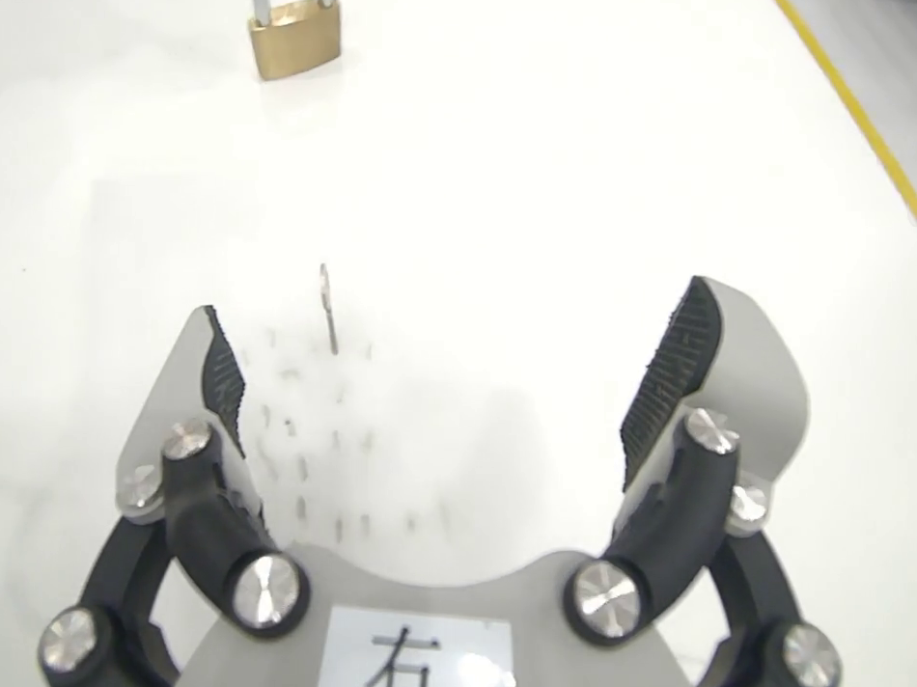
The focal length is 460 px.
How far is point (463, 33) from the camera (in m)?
0.268
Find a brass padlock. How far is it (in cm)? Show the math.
Position in the image: (294, 37)
Opposite edges: (253, 16), (338, 0)
Apparent size = √((338 - 253)² + (16 - 0)²) = 86 px
Actual size ≈ 4.0 cm
Distance = focal length × actual size / apparent size = 460 × 4.0 / 86 = 21.4 cm
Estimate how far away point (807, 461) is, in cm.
21.3
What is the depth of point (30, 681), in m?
0.134
